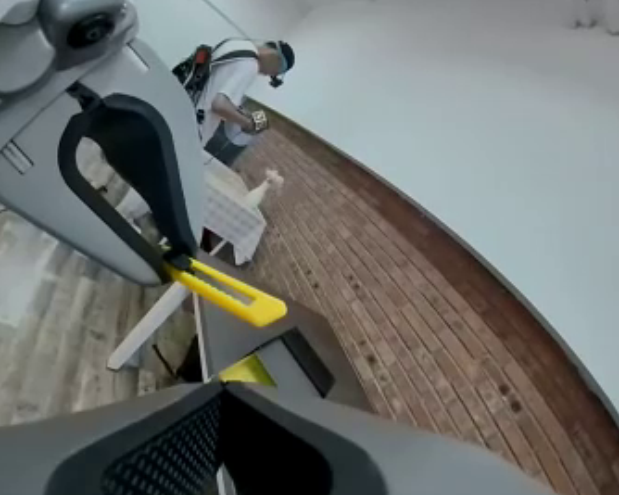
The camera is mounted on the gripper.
how much behind the spot at pixel <460, 427> is the spot at pixel <299, 175>
Roughly is fine. Don't use digits.

one hundred twenty-five centimetres

In this picture, how far from the camera is the spot at pixel <443, 178>? Roughly is fine. Don't use digits.

one hundred twenty-two centimetres

Guess how far the spot at pixel <271, 110> is from the lens. Roughly is fine. Don't use digits.

two hundred eighty centimetres

Along the viewing direction, how far away is the spot at pixel <438, 304>? Roughly is fine. Don't use digits.

one hundred thirteen centimetres

Between the spot at pixel <369, 355> and the spot at pixel <101, 65>, which is nearer the lens?

the spot at pixel <101, 65>

What's the 3D distance the spot at pixel <438, 304> to the spot at pixel <443, 178>? Roughly is fine. Don't use digits.

fifty-three centimetres

